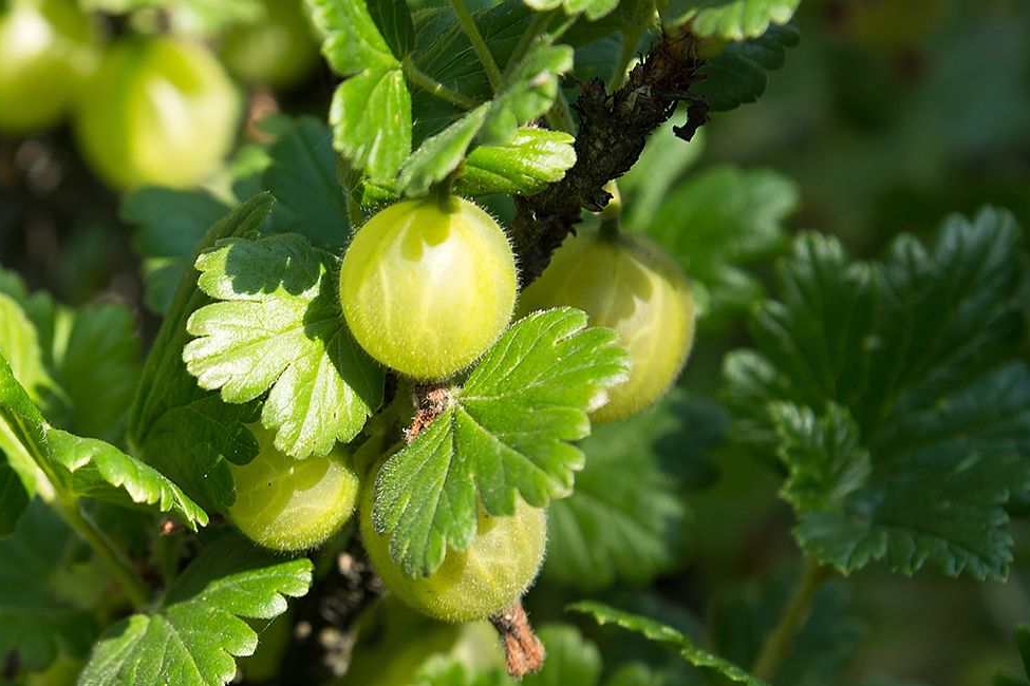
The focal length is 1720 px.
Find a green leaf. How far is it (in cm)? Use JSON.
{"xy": [901, 399], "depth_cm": 22.0}
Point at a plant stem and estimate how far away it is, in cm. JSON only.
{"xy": [765, 672], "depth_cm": 22.6}
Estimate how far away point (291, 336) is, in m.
0.166
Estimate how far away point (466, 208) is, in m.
0.163
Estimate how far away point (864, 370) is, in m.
0.219
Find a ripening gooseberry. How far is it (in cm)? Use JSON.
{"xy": [625, 308], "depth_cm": 18.0}
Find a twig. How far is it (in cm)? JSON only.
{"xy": [606, 147], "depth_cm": 16.4}
